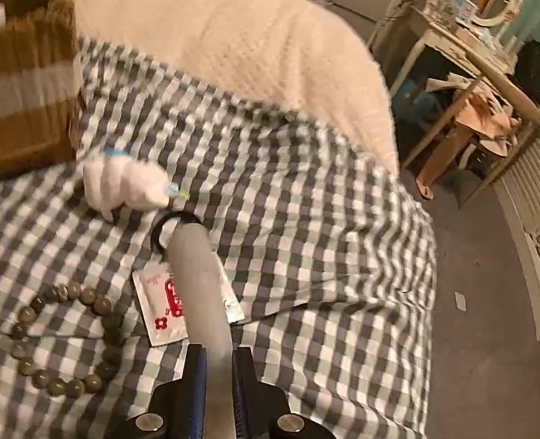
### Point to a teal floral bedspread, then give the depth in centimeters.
This photo doesn't show any teal floral bedspread.

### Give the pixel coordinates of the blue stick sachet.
This image doesn't seem to have a blue stick sachet in it.

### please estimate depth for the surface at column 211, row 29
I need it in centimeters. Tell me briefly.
The surface at column 211, row 29 sits about 37.8 cm away.

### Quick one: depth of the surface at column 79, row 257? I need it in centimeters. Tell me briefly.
I'd say 21.7 cm.

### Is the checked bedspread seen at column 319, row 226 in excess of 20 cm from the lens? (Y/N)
Y

